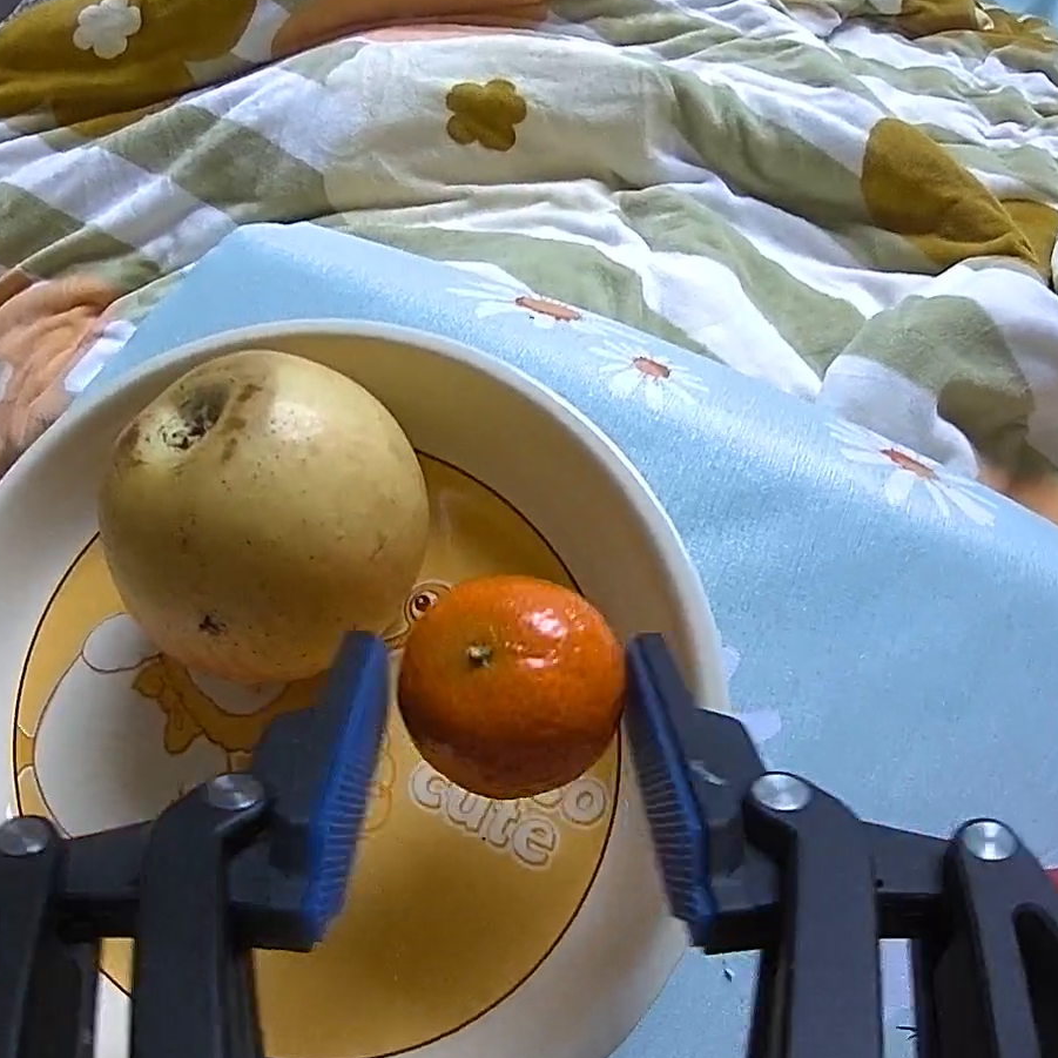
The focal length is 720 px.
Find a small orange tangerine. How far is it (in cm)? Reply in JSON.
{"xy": [512, 686], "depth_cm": 9.4}
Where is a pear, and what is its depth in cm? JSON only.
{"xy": [263, 512], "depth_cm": 12.3}
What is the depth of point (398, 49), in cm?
54.0
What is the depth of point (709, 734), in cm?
8.5
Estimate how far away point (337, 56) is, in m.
0.544
